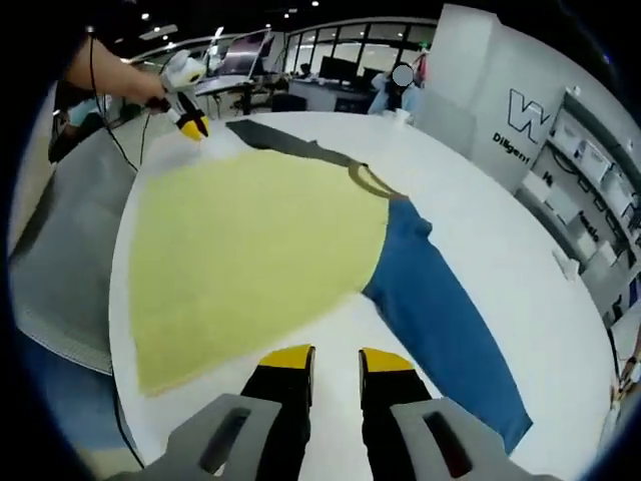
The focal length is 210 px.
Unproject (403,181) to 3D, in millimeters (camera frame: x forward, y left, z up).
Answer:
(412, -147, 143)

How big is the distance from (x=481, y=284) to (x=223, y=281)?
34.0 cm

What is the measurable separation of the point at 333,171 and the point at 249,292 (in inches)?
10.60

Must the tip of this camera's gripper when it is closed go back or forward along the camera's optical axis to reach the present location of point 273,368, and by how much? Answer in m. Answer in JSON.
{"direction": "back", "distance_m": 0.046}

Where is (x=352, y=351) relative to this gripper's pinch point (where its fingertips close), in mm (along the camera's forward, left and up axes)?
(48, -6, -35)

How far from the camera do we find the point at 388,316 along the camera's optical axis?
203mm

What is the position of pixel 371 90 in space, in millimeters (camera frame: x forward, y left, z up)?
(1986, -457, 1908)

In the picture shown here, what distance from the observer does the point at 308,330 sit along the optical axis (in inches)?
7.14

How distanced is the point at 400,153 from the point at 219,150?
0.47 metres

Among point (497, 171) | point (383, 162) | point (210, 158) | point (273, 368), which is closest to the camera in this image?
point (273, 368)

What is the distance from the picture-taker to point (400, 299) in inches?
8.58

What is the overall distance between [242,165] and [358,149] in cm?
28.8

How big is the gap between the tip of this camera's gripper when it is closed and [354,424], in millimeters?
86

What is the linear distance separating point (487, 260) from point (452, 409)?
13.60 inches

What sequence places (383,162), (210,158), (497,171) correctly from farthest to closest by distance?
(497,171) → (383,162) → (210,158)

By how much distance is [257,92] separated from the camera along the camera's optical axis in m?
3.32

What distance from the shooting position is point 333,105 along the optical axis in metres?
1.88

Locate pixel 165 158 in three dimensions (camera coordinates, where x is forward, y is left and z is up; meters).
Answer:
(0.349, 0.392, 0.215)

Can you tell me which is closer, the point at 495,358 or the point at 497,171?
the point at 495,358

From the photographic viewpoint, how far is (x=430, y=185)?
1.427 feet

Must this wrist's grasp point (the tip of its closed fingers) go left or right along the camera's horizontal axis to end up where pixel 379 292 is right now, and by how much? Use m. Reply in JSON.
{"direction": "right", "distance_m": 0.038}

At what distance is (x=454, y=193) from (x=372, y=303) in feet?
1.29

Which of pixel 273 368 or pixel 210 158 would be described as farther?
pixel 210 158

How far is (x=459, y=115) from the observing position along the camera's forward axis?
36.87 inches

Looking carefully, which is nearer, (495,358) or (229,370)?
(229,370)

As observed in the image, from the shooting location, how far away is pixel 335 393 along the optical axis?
0.15 m

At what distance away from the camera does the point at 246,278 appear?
20.2 centimetres
